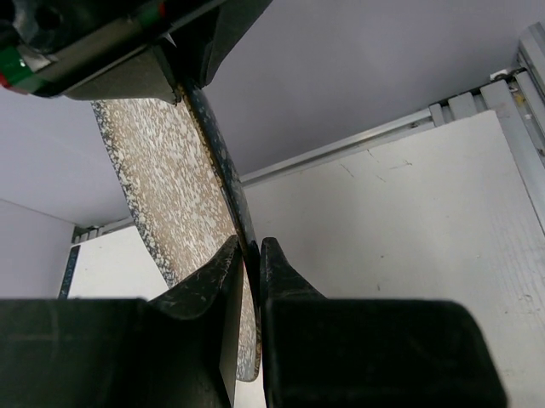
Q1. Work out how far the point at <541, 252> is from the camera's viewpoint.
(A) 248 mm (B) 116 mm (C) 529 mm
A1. A

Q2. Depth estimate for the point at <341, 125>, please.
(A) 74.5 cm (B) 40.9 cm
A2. B

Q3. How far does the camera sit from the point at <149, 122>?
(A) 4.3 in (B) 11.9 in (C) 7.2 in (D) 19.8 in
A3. C

